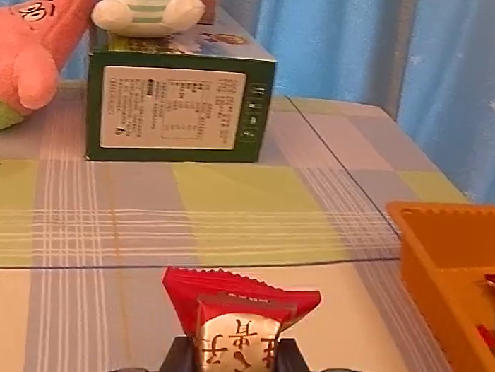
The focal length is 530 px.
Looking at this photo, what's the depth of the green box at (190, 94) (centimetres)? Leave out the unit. 55
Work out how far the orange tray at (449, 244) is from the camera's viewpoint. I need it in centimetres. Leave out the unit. 50
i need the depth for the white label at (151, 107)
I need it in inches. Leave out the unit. 22
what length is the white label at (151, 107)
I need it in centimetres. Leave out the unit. 15
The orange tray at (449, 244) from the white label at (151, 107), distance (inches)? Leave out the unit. 13
